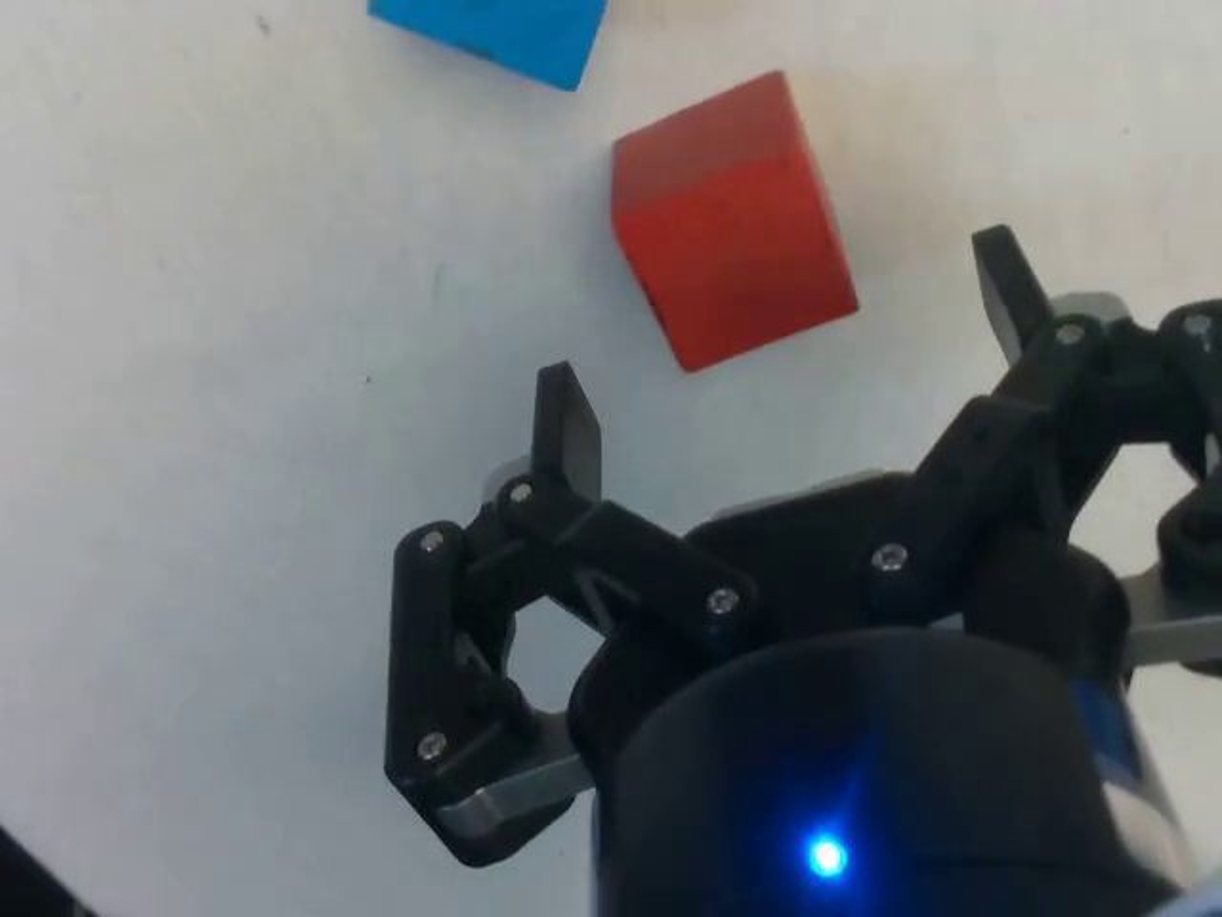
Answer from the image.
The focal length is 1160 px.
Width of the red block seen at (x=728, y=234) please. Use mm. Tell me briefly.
Somewhere near 49 mm.
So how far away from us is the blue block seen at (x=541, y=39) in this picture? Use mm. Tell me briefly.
Somewhere near 255 mm.
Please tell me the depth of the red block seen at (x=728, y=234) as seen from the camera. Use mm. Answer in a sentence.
The depth is 282 mm.
